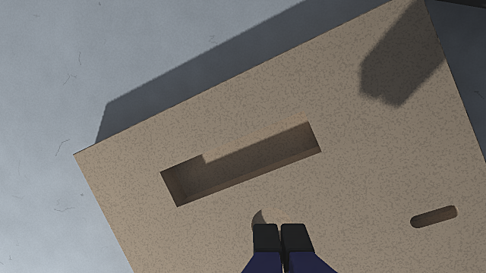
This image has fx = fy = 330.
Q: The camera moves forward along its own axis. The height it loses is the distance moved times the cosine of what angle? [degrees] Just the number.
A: 17
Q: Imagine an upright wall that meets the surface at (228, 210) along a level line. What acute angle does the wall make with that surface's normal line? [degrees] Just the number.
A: 0
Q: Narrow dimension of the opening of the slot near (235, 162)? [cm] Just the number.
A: 2
